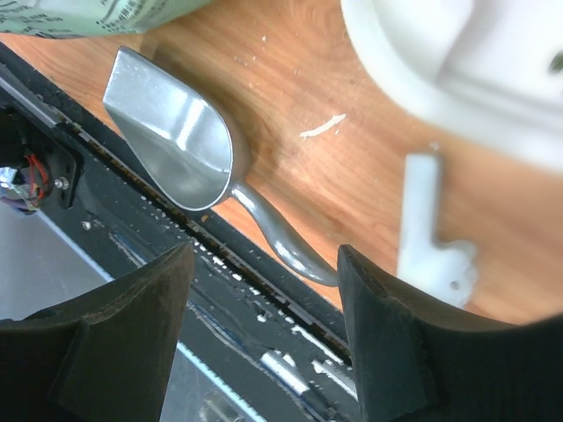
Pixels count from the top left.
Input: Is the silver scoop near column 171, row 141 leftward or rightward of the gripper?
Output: left
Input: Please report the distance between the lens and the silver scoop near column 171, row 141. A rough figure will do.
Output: 27 centimetres
